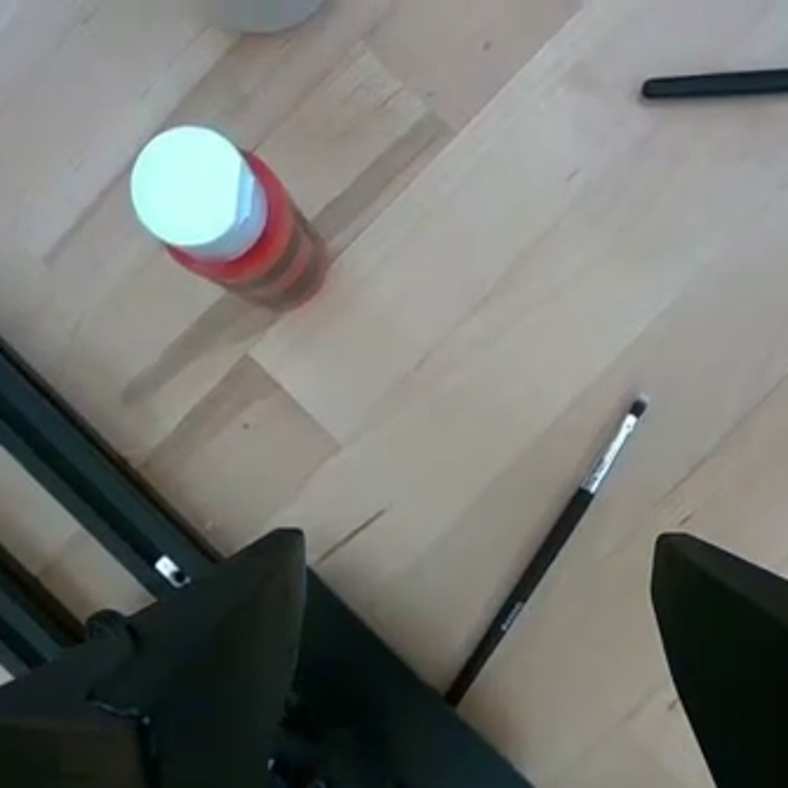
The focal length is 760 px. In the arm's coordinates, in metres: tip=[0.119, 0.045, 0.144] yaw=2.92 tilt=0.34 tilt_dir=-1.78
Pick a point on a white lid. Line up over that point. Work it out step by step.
White lid: at (194, 187)
Where the gripper would land: (439, 481)
Gap right in the image: about -0.058 m
Gap up in the image: about 0.074 m
Image right, in the arm's axes = (cos(yaw), sin(yaw)) = (cos(2.92), sin(2.92)) = (-0.976, 0.220)
Image up, in the arm's axes = (-sin(yaw), cos(yaw)) = (-0.220, -0.976)
Move = gap right * image right + gap up * image up = -0.058 * (-0.976, 0.220) + 0.074 * (-0.220, -0.976) = (0.040, -0.085) m
New position = tip + move = (0.119, 0.045) + (0.040, -0.085) = (0.159, -0.040) m
Distance to move = sqrt(0.040^2 + (-0.085)^2) = 0.094 m
Lined up to begin with (within 0.02 m)? 0.094 >= 0.02, so no
